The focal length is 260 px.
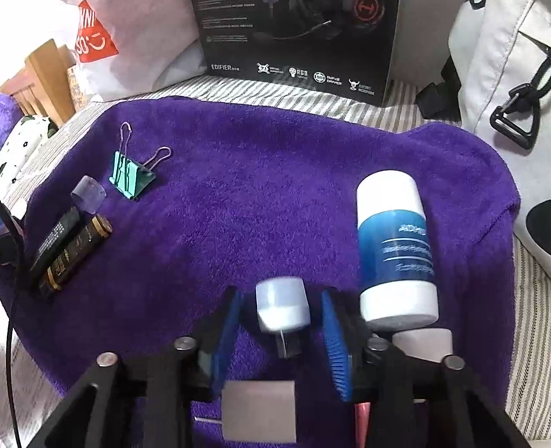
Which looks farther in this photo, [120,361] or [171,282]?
[171,282]

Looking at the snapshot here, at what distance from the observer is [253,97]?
0.242 m

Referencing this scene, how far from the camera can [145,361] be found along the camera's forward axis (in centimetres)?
6.9

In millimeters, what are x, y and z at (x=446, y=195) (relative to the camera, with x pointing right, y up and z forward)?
(104, 18, 135)

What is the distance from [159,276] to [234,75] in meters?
0.240

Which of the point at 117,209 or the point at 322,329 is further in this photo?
the point at 117,209

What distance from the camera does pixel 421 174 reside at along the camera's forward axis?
0.459ft

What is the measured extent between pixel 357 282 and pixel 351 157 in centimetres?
7.6

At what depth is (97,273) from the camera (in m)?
0.145

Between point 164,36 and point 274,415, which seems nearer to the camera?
point 274,415

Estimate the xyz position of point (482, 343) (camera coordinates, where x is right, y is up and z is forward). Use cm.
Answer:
(9.8, -5.7, 8.6)

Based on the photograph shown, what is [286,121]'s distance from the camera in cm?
16.1

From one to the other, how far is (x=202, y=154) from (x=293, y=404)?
17.5 cm

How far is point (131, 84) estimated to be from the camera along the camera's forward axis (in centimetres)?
25.7

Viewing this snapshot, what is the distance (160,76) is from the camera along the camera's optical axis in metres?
0.264

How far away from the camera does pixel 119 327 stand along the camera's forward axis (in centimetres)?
12.5

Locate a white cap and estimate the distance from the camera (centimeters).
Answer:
[282,306], 10.4 centimeters

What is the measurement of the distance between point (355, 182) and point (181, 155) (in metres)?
0.133
